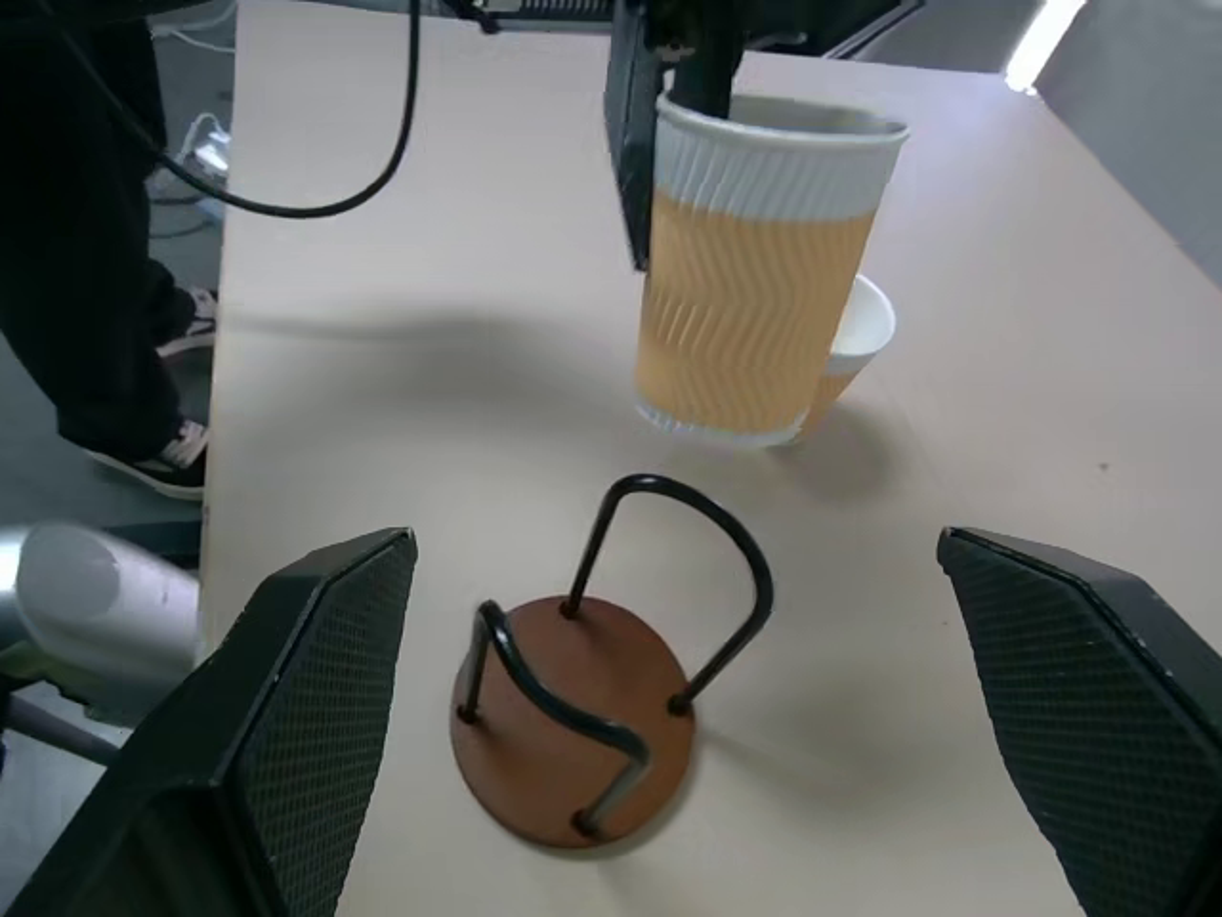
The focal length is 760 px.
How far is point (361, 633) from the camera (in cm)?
8.3
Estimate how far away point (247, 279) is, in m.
0.43
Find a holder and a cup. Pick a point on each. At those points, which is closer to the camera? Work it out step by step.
Holder: at (541, 759), depth ≈ 30.3 cm
Cup: at (766, 191), depth ≈ 17.9 cm
Compare the depths: 17.9 < 30.3
Closer: cup
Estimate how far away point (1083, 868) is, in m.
0.07
